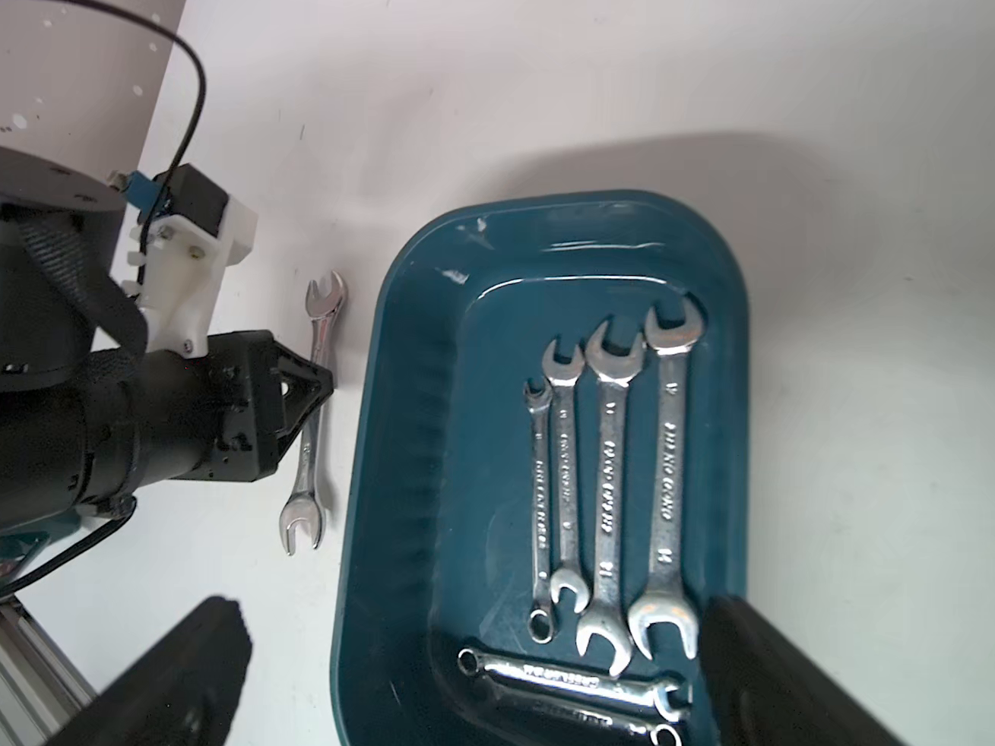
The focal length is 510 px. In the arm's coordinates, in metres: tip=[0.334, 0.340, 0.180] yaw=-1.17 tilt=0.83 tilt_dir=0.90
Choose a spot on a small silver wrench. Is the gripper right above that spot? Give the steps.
Small silver wrench: pixel (640, 693)
Spot straight below the gripper: (632, 533)
Offset right in the picture ≈ -0.002 m
Offset up in the picture ≈ -0.061 m
Picture right, in the arm's axes = (cos(yaw), sin(yaw)) = (cos(-1.17), sin(-1.17)) = (0.390, -0.921)
Picture up, in the arm's axes = (-sin(yaw), cos(yaw)) = (0.921, 0.390)
Move = offset right × picture right + offset up × picture up = -0.002 × (0.390, -0.921) + (-0.061) × (0.921, 0.390) = (-0.057, -0.022) m
New position = tip + move = (0.334, 0.340) + (-0.057, -0.022) = (0.277, 0.318) m
Distance to move = √((-0.057)² + (-0.022)²) = 0.061 m
Lined up (within 0.02 m)? 0.061 ≥ 0.02, so no
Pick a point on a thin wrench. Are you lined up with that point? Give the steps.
Thin wrench: pixel (564, 374)
Spot straight below the gripper: (632, 533)
Offset right in the picture ≈ -0.029 m
Offset up in the picture ≈ 0.071 m
Picture right, in the arm's axes = (cos(yaw), sin(yaw)) = (cos(-1.17), sin(-1.17)) = (0.390, -0.921)
Picture up, in the arm's axes = (-sin(yaw), cos(yaw)) = (0.921, 0.390)
Move = offset right × picture right + offset up × picture up = -0.029 × (0.390, -0.921) + 0.071 × (0.921, 0.390) = (0.054, 0.054) m
New position = tip + move = (0.334, 0.340) + (0.054, 0.054) = (0.388, 0.394) m
Distance to move = √(0.054² + 0.054²) = 0.076 m
Lined up (within 0.02 m)? 0.076 ≥ 0.02, so no
